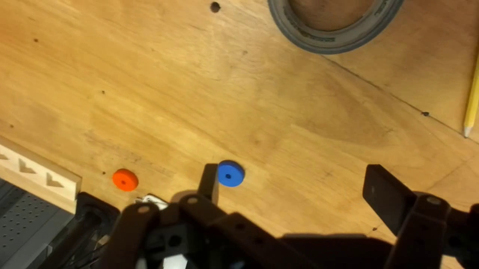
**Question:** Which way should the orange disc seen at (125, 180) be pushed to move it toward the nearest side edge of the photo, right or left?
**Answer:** left

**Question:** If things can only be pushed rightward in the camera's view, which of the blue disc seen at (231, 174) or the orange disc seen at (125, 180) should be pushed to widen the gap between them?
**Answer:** the blue disc

